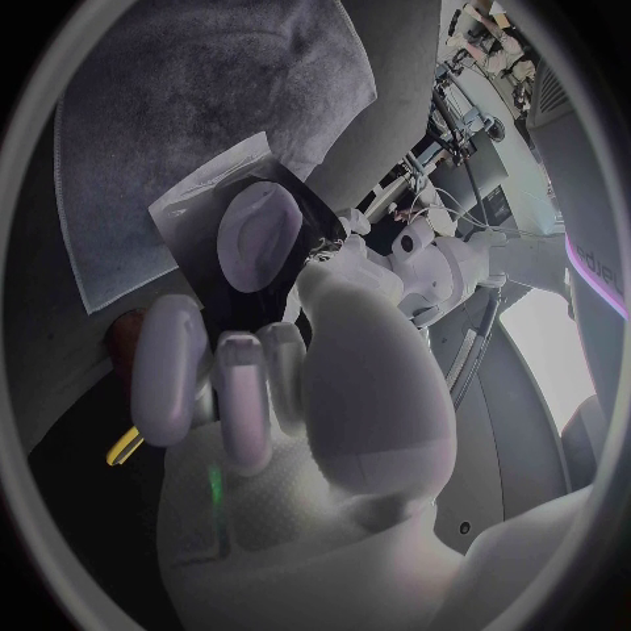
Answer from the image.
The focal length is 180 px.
In this photo, does the spot at pixel (x=463, y=371) lie less than 26 centimetres from the point the shot was taken from? Answer yes or no.

no

Kindly provide the distance between the spot at pixel (x=349, y=140) and the spot at pixel (x=291, y=142). (in cm) Roughly is fine. Don't use digits.

fourteen centimetres

does the camera sit more than 56 centimetres from the spot at pixel (x=349, y=140)
Answer yes or no.

no

Tell me the distance from the viewpoint to the spot at pixel (x=447, y=341). (in cm) Roughly is fine. Don't use digits.

one hundred ninety-three centimetres

Depth reading at the spot at pixel (x=349, y=126) (cm)? Roughly is fine. Don't use digits.

twenty-one centimetres

What's the camera depth reading for the spot at pixel (x=155, y=284) (cm)? Roughly is fine. Don't use digits.

seventeen centimetres

Need the closer of the spot at pixel (x=291, y=142) and the spot at pixel (x=343, y=188) to the camera.

the spot at pixel (x=291, y=142)

Find the real distance, not the image one, between the spot at pixel (x=343, y=188) and the spot at pixel (x=155, y=284). (in cm) Roughly is fine. Don't use digits.

forty-four centimetres

